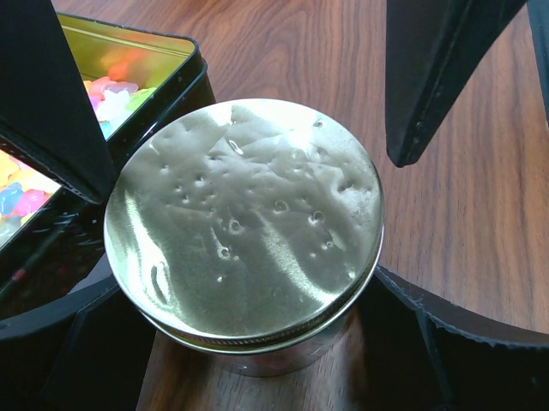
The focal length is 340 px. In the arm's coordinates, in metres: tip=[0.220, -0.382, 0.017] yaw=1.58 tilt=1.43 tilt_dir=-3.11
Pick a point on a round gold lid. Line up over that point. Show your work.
Round gold lid: pixel (244, 214)
Spot straight below the gripper: (261, 263)
Offset right in the image ≈ 0.006 m, ignoring height (the point only appears left of the landing spot because of the viewpoint)
Offset up in the image ≈ -0.011 m, ignoring height (the point only appears above the landing spot because of the viewpoint)
Image right, in the arm's axes = (cos(yaw), sin(yaw)) = (cos(1.58), sin(1.58)) = (-0.009, 1.000)
Image up, in the arm's axes = (-sin(yaw), cos(yaw)) = (-1.000, -0.009)
Move = offset right × image right + offset up × image up = 0.006 × (-0.009, 1.000) + (-0.011) × (-1.000, -0.009) = (0.011, 0.006) m
Goal = tip + move = (0.220, -0.382) + (0.011, 0.006) = (0.231, -0.376) m
Length of the move = √(0.011² + 0.006²) = 0.013 m
Lined up already (within 0.02 m)? 0.013 < 0.02, so yes
